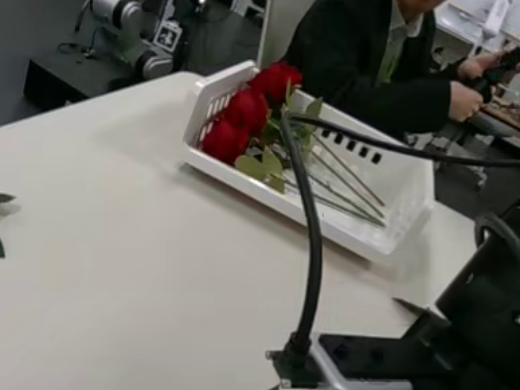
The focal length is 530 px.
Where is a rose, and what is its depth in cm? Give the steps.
Location: (226, 143)
Opposite edges: (209, 132), (242, 152)
Apparent size = √((242 − 209)² + (152 − 132)²) = 39 px
Physical size ≈ 5.7 cm
Depth = focal length × physical size / apparent size = 530 × 5.7 / 39 = 77.5 cm
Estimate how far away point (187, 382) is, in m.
0.450
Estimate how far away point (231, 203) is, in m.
0.738
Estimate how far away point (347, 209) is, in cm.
85.1
